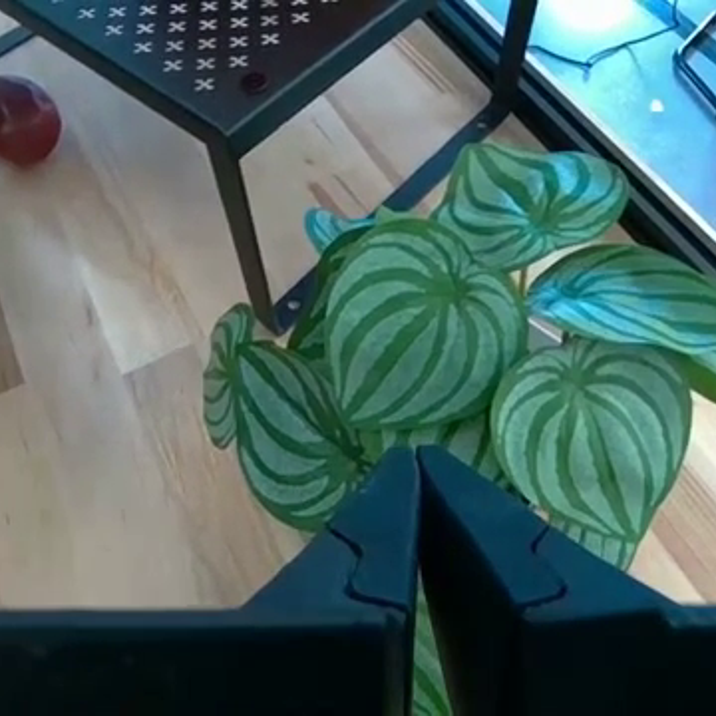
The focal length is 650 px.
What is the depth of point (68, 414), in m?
0.310
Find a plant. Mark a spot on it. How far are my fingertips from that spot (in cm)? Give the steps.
Where the fingertips would meet: pixel (426, 468), depth ≈ 10.9 cm
Plant: pixel (404, 368), depth ≈ 18.0 cm
Forward = object depth − fingertip depth = 18.0 − 10.9 = 7.1 cm
Right of the fingertips ≈ 0.1 cm
Down from the fingertips ≈ -1.6 cm
Straight-line distance = √(forward² + right² + down²) = √(7.1² + 0.1² + (-1.6)²) = 7.3 cm
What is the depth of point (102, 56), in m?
0.227
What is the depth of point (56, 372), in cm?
32.1
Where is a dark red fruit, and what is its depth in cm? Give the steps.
Position in the image: (16, 122)
Edges: (0, 157), (29, 81)
Size in pixels = √((29 − 0)² + (157 − 81)²) = 81 px
Real size ≈ 4.7 cm
Depth = focal length × real size ÷ size in pixels = 650 × 4.7 ÷ 81 = 37.7 cm
